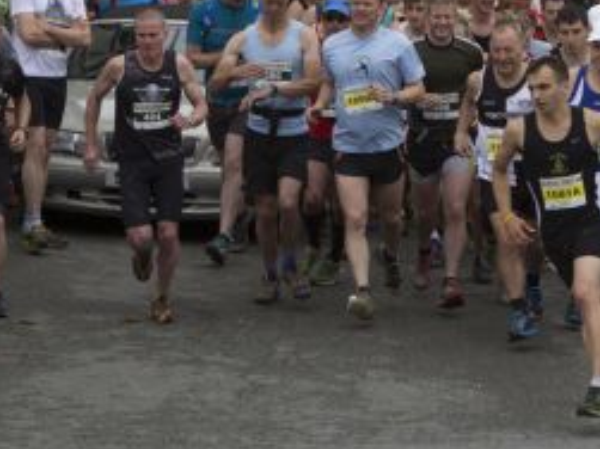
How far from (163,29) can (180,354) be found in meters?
2.20

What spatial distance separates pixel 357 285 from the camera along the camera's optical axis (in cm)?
1782

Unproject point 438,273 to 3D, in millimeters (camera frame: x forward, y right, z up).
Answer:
(20371, 937, -333)

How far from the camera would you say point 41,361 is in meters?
16.3

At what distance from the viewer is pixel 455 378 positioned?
52.5ft

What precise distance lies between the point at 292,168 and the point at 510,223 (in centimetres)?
278

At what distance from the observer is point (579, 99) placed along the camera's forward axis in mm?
16687

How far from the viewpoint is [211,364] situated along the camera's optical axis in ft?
53.7

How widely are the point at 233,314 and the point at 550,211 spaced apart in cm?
311

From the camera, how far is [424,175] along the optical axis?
62.9ft

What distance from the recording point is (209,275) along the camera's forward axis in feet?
65.6

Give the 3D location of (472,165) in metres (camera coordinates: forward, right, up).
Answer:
(18.60, 1.06, 0.36)

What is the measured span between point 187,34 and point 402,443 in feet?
23.7

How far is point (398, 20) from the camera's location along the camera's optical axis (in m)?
21.4

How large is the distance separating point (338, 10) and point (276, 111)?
32.8 inches

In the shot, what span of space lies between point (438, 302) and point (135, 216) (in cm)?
236

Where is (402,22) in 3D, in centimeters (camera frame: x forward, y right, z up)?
(2076, 71, 139)

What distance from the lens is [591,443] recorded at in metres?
13.9
